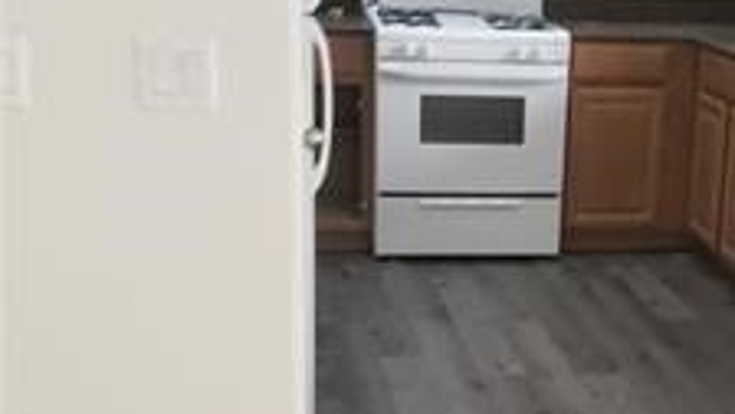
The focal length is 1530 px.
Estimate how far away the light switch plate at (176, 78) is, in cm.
240.8
